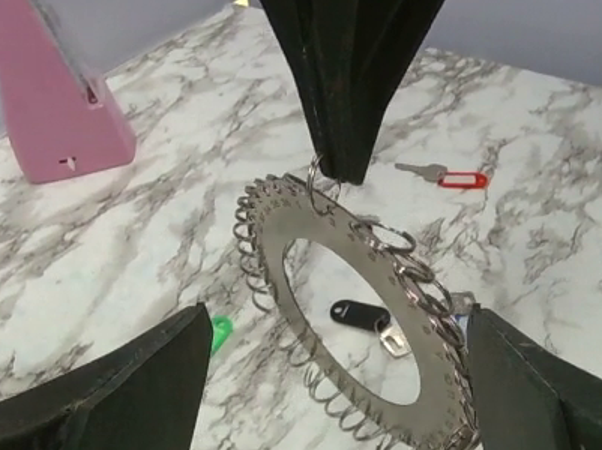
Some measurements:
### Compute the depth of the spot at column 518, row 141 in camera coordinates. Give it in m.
0.594 meters

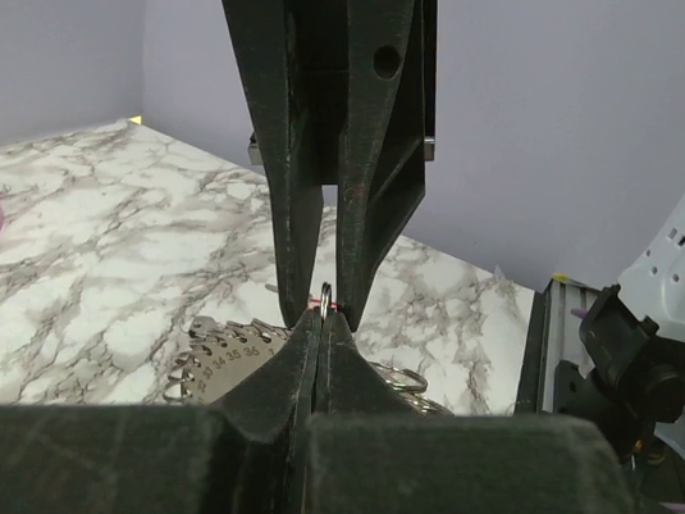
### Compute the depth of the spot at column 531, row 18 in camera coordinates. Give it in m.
0.611 meters

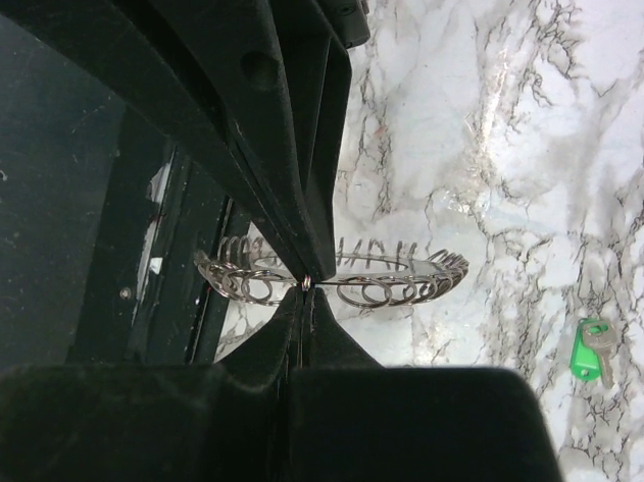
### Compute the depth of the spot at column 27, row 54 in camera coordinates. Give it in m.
0.414 meters

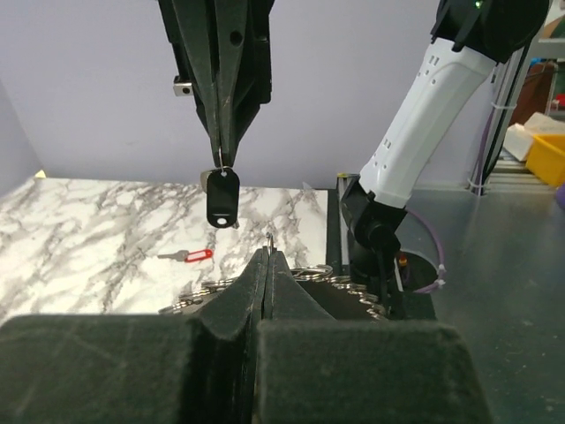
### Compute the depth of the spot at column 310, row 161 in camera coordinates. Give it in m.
0.790 meters

